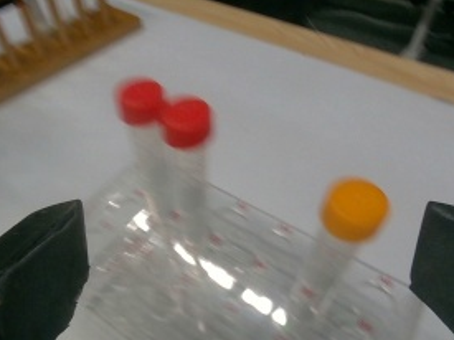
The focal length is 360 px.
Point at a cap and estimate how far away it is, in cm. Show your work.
Location: (355, 208)
Edge pixels: (335, 236), (371, 183)
Apparent size = √((371 − 335)² + (236 − 183)²) = 64 px
Physical size ≈ 2.2 cm
Distance = focal length × physical size ÷ apparent size = 360 × 2.2 ÷ 64 = 12.4 cm
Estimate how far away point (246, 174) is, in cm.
29.1
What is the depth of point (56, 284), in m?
0.071
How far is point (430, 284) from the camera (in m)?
0.080
